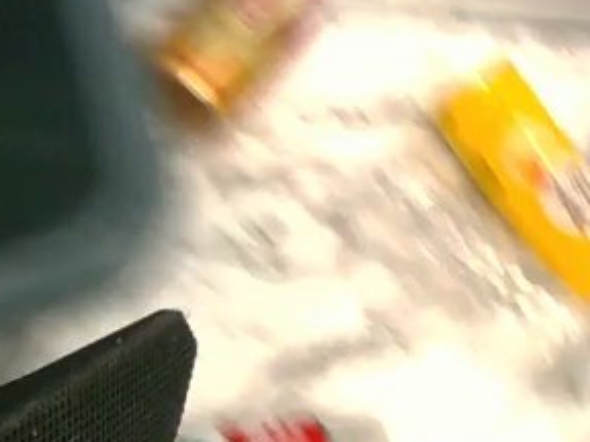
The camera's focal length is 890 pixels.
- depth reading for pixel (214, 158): 22.6 inches.
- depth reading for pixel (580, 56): 27.2 inches.
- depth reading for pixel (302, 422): 20.6 inches.
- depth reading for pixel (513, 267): 23.6 inches.
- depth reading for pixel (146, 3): 23.8 inches.
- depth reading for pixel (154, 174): 7.2 inches.
